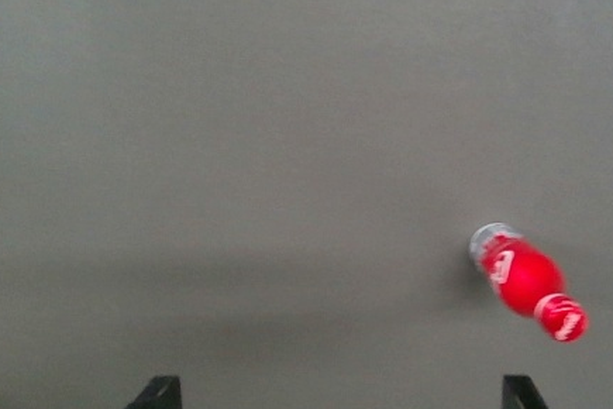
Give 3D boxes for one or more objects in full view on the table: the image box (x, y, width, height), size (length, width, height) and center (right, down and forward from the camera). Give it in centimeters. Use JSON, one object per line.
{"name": "red soda bottle", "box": [471, 223, 118, 120], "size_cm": [4.3, 4.1, 18.7], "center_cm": [17.1, 5.0, 42.8]}

